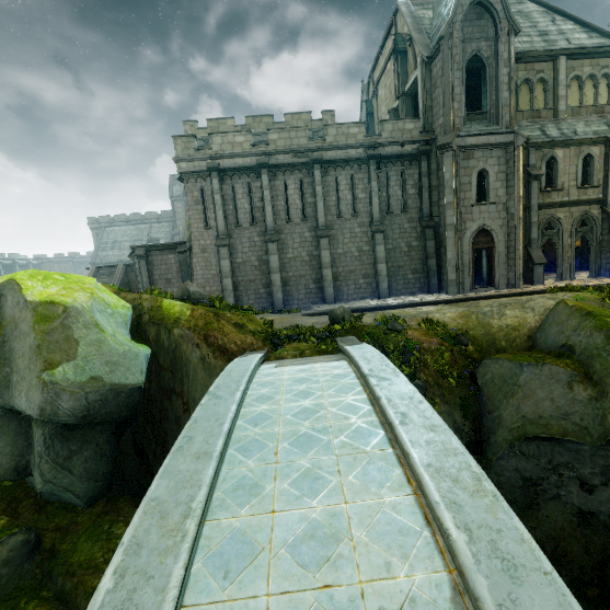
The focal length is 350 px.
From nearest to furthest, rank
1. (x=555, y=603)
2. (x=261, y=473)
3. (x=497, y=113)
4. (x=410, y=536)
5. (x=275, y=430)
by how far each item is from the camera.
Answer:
1. (x=555, y=603)
2. (x=410, y=536)
3. (x=261, y=473)
4. (x=275, y=430)
5. (x=497, y=113)

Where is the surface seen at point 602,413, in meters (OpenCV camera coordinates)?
(8.79, 3.20, 9.91)

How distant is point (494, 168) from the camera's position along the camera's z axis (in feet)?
65.6

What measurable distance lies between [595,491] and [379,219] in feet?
55.0

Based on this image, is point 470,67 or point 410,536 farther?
point 470,67

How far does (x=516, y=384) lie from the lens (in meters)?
11.6

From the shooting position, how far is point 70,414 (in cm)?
825

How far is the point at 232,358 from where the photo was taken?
11614mm

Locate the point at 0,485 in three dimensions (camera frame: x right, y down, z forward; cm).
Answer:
(-950, 566, 1119)

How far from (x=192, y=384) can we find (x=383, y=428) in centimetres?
740

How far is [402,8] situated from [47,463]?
103 ft

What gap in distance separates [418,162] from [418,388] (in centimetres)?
1564

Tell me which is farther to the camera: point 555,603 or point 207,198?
point 207,198

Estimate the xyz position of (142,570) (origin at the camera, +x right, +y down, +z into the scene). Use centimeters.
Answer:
(-145, 238, 314)

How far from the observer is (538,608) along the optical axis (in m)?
2.50

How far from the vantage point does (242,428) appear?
594 cm

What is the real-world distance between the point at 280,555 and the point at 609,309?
612 inches

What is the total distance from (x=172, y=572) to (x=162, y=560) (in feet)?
0.61

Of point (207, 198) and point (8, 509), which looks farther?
point (207, 198)

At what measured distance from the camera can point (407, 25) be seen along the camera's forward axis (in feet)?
75.6

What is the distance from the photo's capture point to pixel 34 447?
944 centimetres

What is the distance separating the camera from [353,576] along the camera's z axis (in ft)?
10.4

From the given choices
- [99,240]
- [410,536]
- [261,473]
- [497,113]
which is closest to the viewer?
[410,536]
